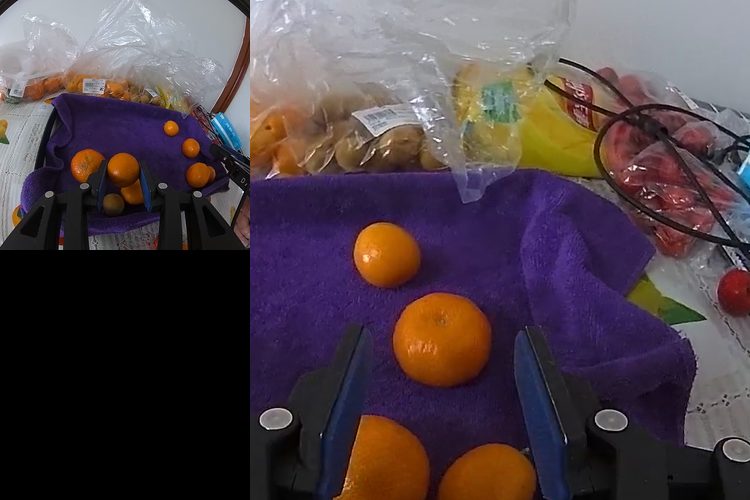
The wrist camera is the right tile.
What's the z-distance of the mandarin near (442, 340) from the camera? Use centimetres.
It's about 17.1cm away.
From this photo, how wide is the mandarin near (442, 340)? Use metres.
It's about 0.042m across.
